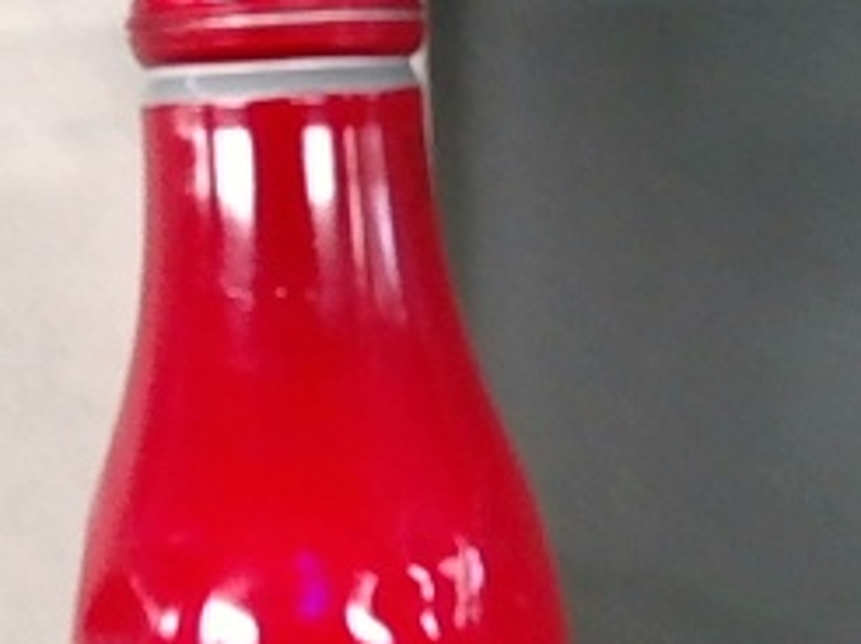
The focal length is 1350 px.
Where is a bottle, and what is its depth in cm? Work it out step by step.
Position in the image: (316, 617)
Opposite edges: (89, 525), (540, 525)
Size in the image = 540 - 89 = 451 px
True size ≈ 4.3 cm
Distance = focal length · true size / size in the image = 1350 · 4.3 / 451 = 12.9 cm
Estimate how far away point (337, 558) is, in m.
0.12
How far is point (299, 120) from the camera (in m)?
0.12
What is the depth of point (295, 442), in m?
0.12
